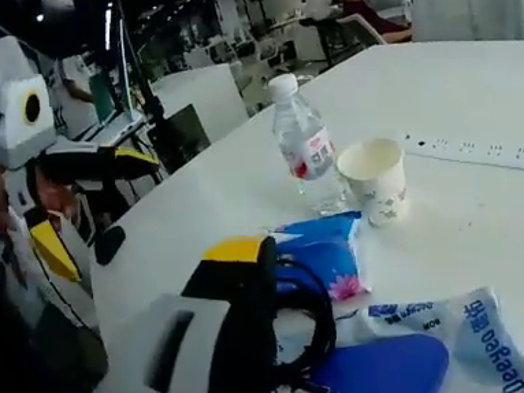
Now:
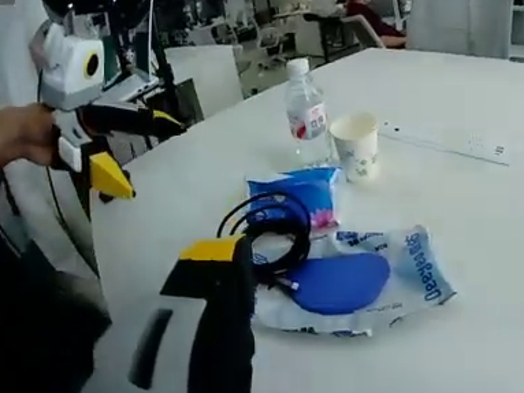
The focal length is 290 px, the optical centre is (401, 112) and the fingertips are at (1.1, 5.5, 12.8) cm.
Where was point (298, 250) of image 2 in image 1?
[322, 338]
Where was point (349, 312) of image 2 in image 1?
out of view
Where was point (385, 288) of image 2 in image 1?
[446, 381]
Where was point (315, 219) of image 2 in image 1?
[337, 290]
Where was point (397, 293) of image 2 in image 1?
[464, 388]
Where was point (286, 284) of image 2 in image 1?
[314, 386]
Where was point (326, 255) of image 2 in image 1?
[359, 340]
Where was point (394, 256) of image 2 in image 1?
[452, 336]
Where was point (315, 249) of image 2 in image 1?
[344, 333]
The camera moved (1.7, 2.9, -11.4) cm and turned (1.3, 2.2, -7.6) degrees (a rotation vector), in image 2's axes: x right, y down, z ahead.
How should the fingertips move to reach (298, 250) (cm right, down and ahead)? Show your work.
Same point in image 1: (322, 338)
Lens distortion: too large to triangulate
Depth by eye ≈ 29.0 cm
Right of the camera ≈ -11.7 cm
Down from the camera ≈ 15.7 cm
From the fingertips = (right, down, depth) − fingertips = (-11.7, 15.7, 29.0) − (1.1, 5.5, 12.8) = (-12.8, 10.2, 16.2) cm
Would the fingertips close on that exact spot? no
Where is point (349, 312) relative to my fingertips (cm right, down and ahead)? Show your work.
Same point in image 1: out of view, so can't triangulate
Depth by eye ≈ 22.9 cm
Right of the camera ≈ -5.0 cm
Down from the camera ≈ 19.4 cm
From the fingertips = (right, down, depth) − fingertips = (-5.0, 19.4, 22.9) − (1.1, 5.5, 12.8) = (-6.1, 13.9, 10.1) cm
Would the fingertips close on that exact spot? no
